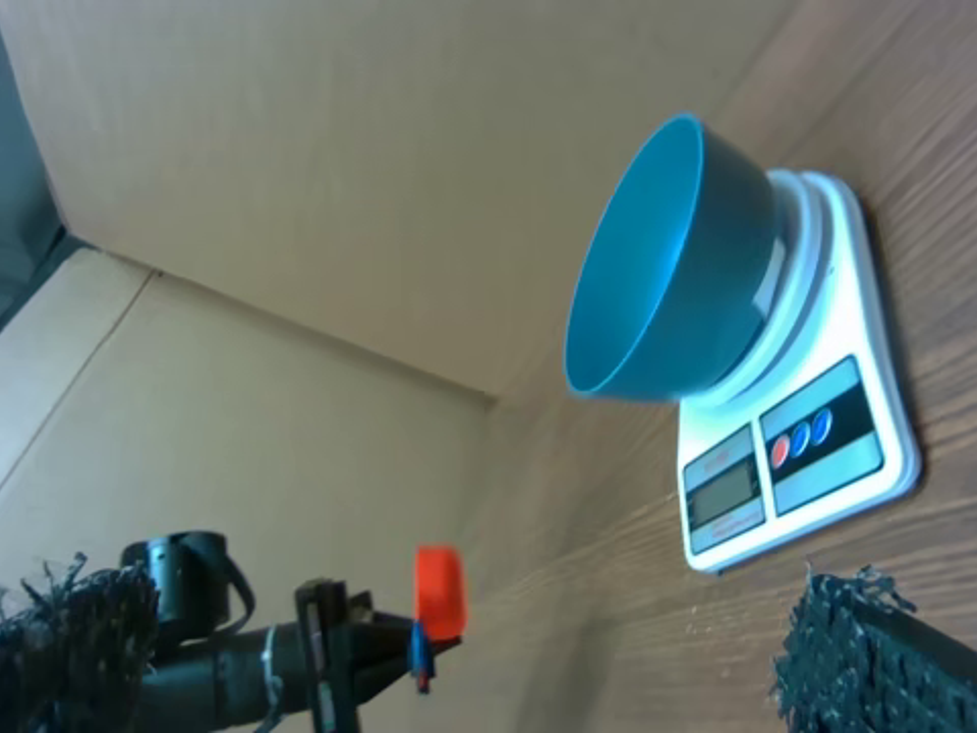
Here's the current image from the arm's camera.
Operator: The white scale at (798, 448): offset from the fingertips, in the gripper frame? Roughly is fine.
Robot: 15 cm to the right, 9 cm down, 19 cm forward
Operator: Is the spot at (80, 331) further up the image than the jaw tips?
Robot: Yes
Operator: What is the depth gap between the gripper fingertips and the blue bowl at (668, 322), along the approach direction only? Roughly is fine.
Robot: Around 22 cm
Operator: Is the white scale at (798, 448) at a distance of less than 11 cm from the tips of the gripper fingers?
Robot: No
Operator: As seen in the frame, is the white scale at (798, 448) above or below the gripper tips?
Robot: Above
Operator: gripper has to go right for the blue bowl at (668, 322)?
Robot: Yes
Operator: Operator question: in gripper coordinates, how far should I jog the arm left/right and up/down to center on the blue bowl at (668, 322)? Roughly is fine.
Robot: 9 cm to the right, 4 cm down
